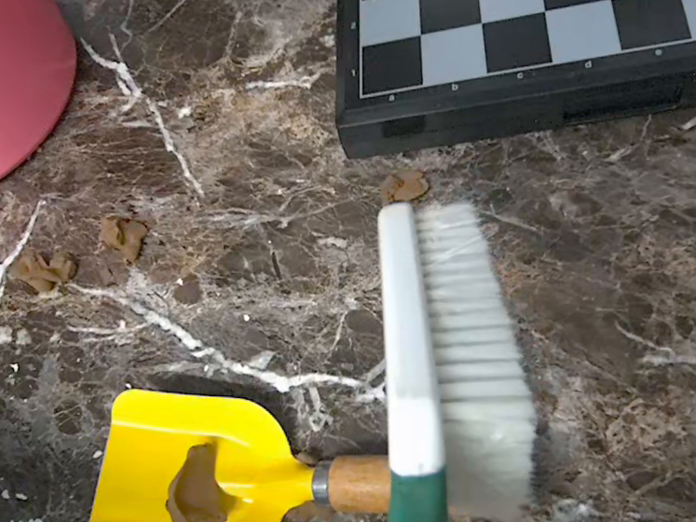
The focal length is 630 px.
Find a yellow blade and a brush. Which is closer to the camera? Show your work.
Yellow blade: pixel (162, 423), depth: about 29.0 cm
Brush: pixel (460, 396), depth: about 11.9 cm
Compare the depths: 11.9 < 29.0
Closer: brush
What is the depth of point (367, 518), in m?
0.273
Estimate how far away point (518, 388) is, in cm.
12.0
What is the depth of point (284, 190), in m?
0.347
